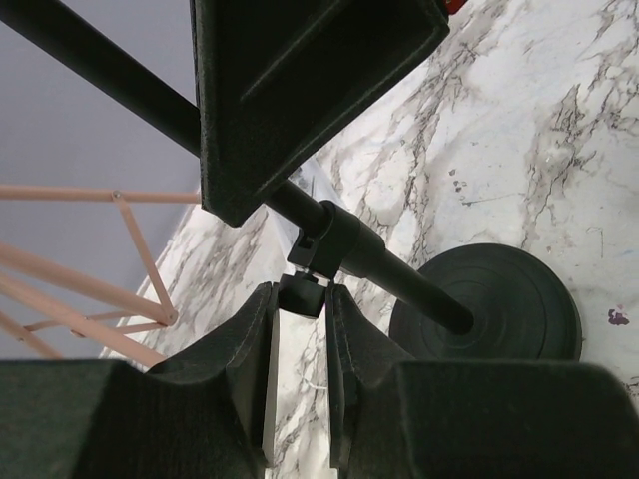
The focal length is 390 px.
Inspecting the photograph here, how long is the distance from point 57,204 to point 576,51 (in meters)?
0.62

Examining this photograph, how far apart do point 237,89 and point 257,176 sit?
24 millimetres

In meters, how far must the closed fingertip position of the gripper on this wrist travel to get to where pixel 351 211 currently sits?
0.23

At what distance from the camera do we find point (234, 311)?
0.42 m

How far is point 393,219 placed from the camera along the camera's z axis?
33.0 centimetres

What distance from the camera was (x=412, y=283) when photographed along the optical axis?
18.4 centimetres

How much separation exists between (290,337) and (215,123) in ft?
0.88

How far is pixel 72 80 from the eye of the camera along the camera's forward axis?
0.53 m

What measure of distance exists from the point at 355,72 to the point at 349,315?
6.6 centimetres

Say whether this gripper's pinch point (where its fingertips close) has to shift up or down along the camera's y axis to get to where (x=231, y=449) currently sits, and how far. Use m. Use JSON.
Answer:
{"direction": "down", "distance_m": 0.020}

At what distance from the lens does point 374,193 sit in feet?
1.18

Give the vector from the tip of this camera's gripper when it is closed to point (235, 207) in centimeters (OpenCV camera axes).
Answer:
(-1.9, -3.0, -3.2)

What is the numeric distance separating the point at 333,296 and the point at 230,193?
4.6 centimetres

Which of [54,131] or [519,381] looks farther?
[54,131]

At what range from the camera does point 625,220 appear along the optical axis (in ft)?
0.71

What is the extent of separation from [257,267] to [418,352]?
9.05 inches

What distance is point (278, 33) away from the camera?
9.8cm

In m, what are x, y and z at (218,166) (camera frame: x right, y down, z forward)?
(-0.029, -0.022, 0.109)

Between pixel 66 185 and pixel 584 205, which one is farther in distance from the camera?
pixel 66 185

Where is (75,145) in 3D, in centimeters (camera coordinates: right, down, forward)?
(-34.7, -13.9, 54.3)

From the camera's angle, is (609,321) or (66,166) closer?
(609,321)

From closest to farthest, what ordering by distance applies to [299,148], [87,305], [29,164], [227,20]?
[227,20] < [299,148] < [29,164] < [87,305]

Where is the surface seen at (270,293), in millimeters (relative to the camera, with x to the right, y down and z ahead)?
(-17, 16, 130)

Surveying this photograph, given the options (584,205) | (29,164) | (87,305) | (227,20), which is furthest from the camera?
(87,305)

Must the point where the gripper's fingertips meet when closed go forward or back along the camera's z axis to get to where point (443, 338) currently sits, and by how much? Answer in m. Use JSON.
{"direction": "forward", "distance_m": 0.088}

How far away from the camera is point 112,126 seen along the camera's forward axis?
22.33 inches

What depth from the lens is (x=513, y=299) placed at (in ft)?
0.73
